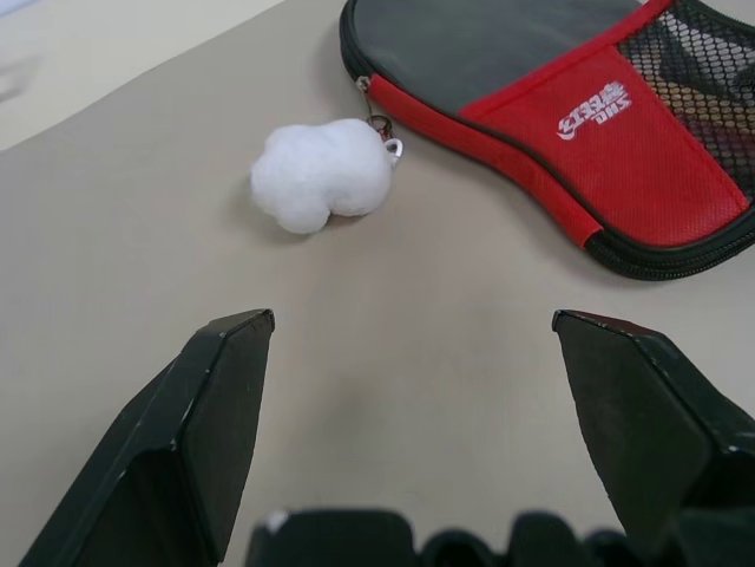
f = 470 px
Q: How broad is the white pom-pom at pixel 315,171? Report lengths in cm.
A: 3.7cm
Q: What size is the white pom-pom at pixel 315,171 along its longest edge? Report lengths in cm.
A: Maybe 6.0cm.
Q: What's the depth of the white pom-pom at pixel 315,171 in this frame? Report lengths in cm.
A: I'd say 18.7cm.
